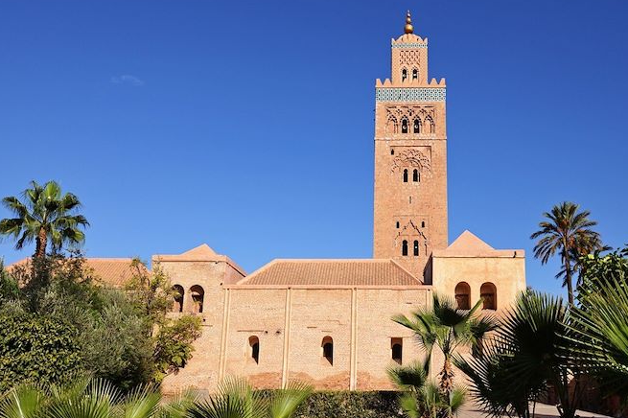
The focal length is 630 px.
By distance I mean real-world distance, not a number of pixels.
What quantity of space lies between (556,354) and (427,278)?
2051 cm

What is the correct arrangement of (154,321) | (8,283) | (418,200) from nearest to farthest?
1. (8,283)
2. (154,321)
3. (418,200)

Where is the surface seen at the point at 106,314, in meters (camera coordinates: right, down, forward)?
(-6.73, 3.44, 20.59)

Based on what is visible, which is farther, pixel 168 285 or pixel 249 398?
pixel 168 285

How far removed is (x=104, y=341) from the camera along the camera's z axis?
19.0m

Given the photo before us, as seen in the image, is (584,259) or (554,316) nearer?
(554,316)

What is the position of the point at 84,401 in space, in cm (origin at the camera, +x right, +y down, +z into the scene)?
(-291, 244, 807)

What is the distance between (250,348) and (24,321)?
506 inches

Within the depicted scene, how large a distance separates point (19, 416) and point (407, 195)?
30.3 meters

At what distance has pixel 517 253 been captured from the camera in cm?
2645

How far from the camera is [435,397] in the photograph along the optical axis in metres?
17.1

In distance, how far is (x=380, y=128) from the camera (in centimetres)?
3852

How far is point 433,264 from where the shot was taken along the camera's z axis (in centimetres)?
2666

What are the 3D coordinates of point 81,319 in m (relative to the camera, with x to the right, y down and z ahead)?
(-6.50, 3.10, 17.75)

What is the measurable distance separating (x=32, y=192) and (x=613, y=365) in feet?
64.0

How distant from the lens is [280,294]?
26.3 meters

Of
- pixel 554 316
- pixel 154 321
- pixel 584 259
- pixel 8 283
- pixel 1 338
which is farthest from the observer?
pixel 154 321

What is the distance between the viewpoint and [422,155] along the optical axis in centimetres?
3773

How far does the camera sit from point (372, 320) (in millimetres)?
25621

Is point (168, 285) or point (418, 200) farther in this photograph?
point (418, 200)

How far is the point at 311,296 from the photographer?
2617cm

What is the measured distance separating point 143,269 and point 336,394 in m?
10.8

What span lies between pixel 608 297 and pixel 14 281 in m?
17.0
